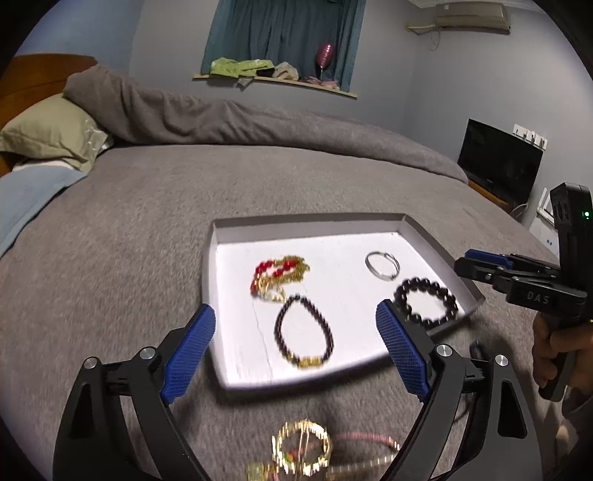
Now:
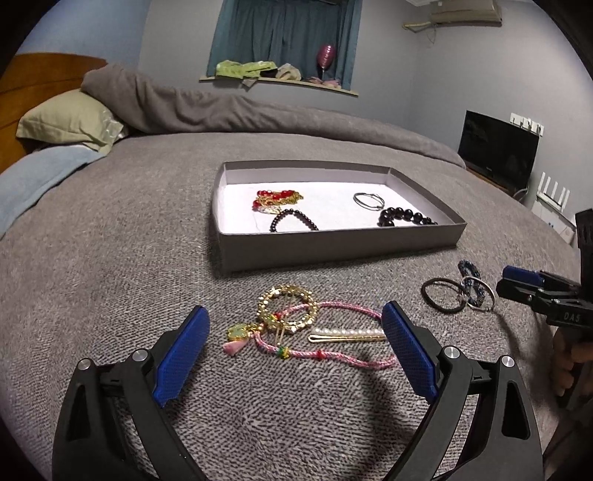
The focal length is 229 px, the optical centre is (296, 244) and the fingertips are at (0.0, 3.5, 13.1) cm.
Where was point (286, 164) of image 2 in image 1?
[287, 219]
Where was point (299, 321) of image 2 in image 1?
[314, 461]
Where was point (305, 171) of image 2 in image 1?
[309, 226]
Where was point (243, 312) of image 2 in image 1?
[257, 449]
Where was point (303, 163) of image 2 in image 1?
[306, 217]
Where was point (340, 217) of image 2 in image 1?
[352, 299]
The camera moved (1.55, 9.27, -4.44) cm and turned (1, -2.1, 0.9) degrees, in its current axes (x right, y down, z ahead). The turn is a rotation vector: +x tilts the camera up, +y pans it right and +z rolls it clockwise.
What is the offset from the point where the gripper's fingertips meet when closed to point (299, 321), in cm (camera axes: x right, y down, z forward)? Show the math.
Match in image 1: (314, 461)
Lens distortion: too large to triangulate
Depth ~ 13.9 cm
Right of the camera ~ 0.2 cm
Down from the camera ~ 4.9 cm
From the fingertips = (right, down, depth) - fingertips = (0.2, 4.9, 13.9) - (0.0, 3.5, 13.1) = (0.2, 1.4, 0.8) cm
If I closed now, would that point be between the fingertips? maybe
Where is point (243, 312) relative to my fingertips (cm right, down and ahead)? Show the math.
Match in image 1: (257, 449)
Lens distortion: too large to triangulate
Depth ~ 14.2 cm
Right of the camera ~ -3.5 cm
Down from the camera ~ 4.5 cm
From the fingertips = (right, down, depth) - fingertips = (-3.5, 4.5, 14.2) - (0.0, 3.5, 13.1) = (-3.5, 1.0, 1.1) cm
If I closed now, would that point be between the fingertips? maybe
